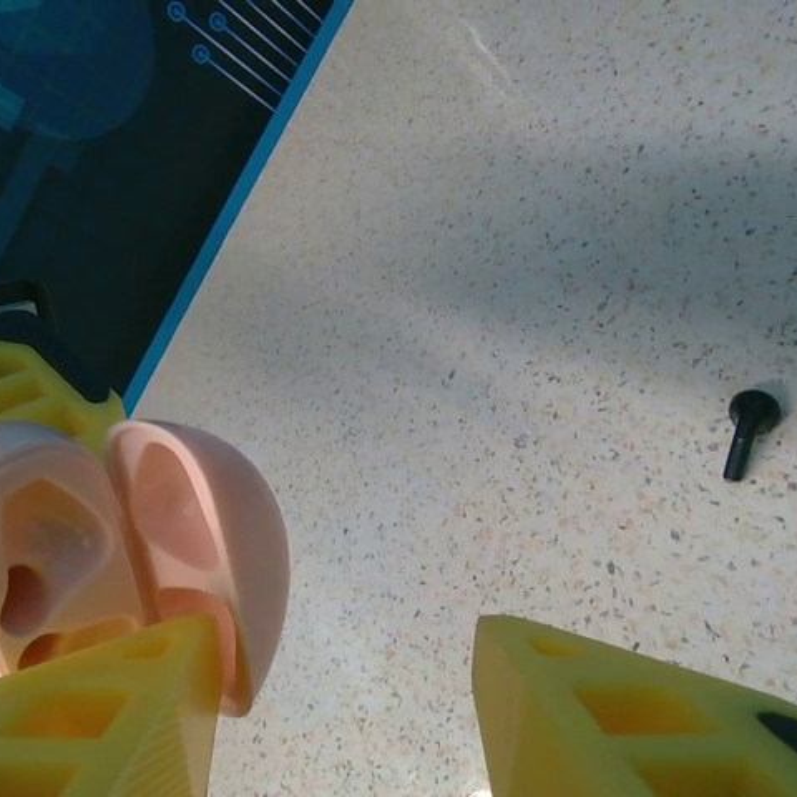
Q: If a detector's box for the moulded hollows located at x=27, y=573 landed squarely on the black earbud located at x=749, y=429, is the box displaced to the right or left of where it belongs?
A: right
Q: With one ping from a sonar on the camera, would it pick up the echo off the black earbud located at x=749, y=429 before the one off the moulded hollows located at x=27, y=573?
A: no
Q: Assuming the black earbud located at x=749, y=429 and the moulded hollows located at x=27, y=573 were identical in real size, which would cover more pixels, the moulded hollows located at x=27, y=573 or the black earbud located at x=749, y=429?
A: the moulded hollows
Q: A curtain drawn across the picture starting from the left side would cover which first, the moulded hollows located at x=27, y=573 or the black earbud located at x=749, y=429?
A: the moulded hollows
